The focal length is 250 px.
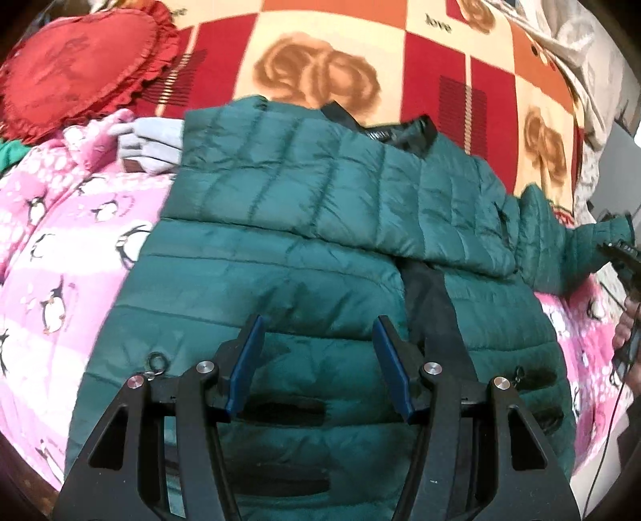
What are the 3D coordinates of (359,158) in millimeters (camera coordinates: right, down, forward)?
(44, -110, 242)

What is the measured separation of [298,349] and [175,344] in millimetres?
74

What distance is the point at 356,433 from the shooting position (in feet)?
0.354

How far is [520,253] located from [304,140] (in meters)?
0.322

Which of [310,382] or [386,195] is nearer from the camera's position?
[310,382]

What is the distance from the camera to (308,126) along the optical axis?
9.83 inches

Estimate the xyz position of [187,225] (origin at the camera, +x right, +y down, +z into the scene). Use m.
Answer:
(-0.104, -0.030, 0.177)

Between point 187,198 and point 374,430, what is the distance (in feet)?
0.735

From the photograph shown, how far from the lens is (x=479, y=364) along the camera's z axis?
0.489ft

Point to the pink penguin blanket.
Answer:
(60, 249)

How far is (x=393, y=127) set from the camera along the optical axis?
0.325 meters

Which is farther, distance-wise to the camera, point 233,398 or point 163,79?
point 163,79

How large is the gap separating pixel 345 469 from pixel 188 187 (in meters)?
0.245

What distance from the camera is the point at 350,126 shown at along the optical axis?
293mm

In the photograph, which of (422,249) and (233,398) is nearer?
(233,398)

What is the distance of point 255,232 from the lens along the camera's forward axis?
185 mm

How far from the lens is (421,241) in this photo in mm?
213

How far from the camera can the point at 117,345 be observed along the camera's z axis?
0.369 feet
